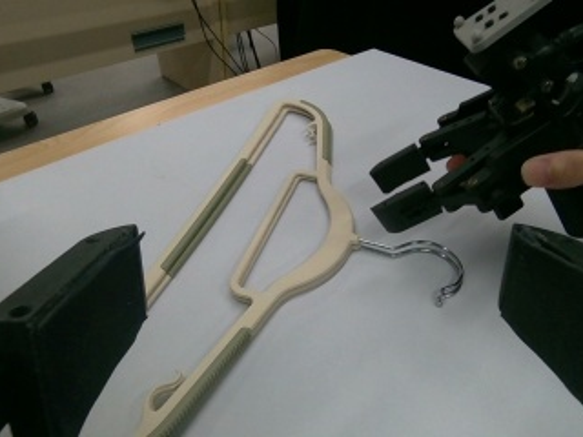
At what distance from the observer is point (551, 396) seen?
222 millimetres

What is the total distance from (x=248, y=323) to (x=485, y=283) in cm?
16.9

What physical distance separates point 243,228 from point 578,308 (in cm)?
26.4

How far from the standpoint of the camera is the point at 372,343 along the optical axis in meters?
0.244

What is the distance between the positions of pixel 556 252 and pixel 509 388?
0.607 ft

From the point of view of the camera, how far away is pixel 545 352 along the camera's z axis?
0.266 ft

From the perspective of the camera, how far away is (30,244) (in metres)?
0.300

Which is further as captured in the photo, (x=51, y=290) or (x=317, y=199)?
(x=317, y=199)

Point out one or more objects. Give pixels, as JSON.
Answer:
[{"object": "hanger", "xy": [323, 226]}]

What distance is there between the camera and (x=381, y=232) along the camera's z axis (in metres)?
0.320

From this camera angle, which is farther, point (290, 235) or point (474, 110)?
point (290, 235)

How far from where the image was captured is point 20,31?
1.137 metres

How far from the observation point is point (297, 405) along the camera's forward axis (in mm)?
214

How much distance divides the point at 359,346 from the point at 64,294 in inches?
8.07

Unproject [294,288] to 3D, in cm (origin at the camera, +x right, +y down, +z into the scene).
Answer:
(0.2, 4.8, 27.0)

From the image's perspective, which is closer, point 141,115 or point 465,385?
point 465,385

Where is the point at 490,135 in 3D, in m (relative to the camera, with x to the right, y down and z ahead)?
(0.132, -0.055, 0.265)

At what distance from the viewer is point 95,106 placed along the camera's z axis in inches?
70.19
